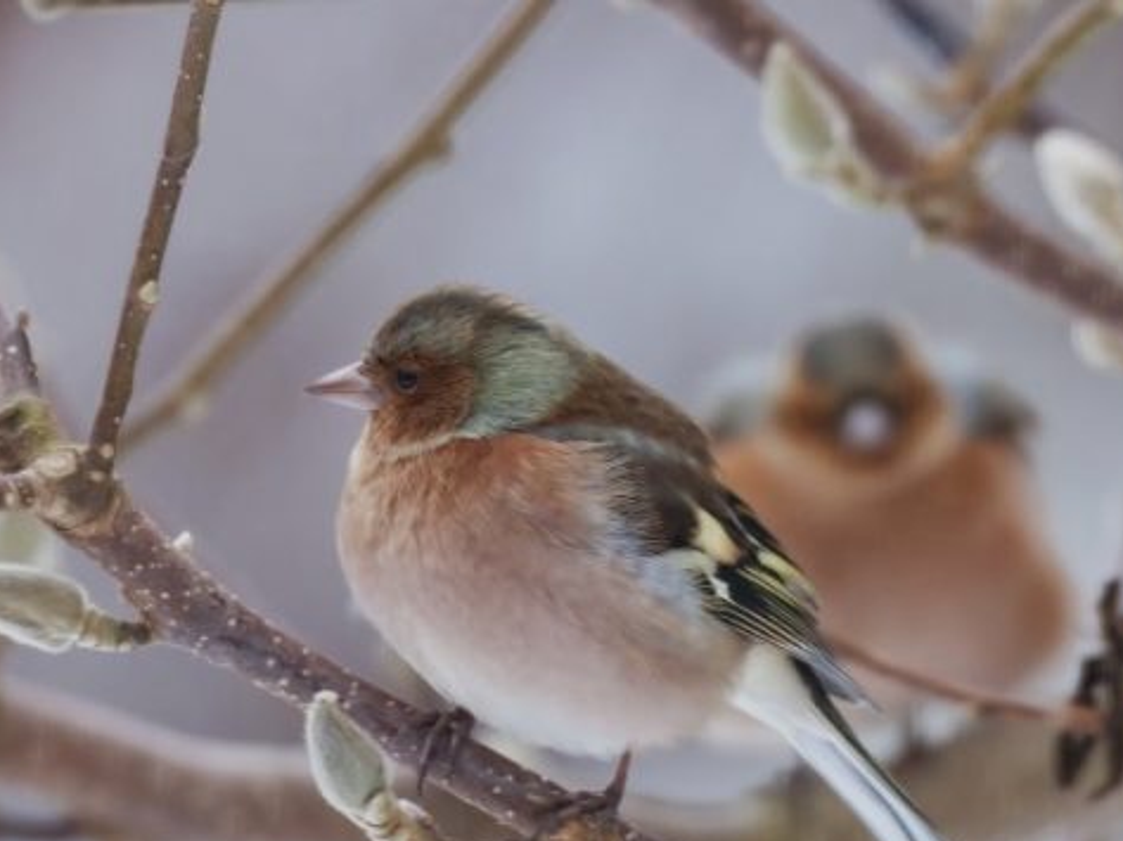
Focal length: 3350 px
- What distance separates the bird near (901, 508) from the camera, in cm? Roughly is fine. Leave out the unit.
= 66
